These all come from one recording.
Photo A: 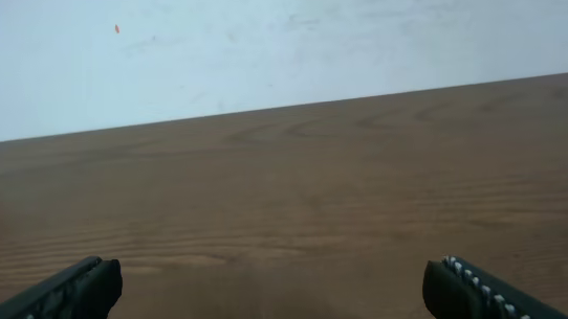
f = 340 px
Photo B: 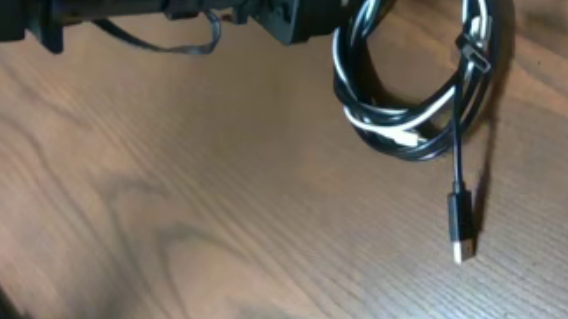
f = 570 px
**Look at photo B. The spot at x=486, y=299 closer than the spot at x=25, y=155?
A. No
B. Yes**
B. Yes

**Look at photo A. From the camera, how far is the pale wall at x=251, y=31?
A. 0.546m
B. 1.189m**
A. 0.546m

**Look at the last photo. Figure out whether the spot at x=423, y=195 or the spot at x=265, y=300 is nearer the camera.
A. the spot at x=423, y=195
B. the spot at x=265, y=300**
A. the spot at x=423, y=195

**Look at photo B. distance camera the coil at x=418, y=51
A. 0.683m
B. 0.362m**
B. 0.362m

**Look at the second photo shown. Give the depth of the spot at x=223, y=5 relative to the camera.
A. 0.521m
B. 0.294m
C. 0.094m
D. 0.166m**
B. 0.294m

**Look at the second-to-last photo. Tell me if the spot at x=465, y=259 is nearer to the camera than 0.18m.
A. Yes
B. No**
B. No

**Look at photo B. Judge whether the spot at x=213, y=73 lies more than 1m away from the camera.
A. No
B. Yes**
A. No

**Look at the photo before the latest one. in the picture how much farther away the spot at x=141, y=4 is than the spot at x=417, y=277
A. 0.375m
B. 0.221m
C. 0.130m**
B. 0.221m

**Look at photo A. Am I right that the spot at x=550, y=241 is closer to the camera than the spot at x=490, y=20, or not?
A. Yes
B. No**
A. Yes

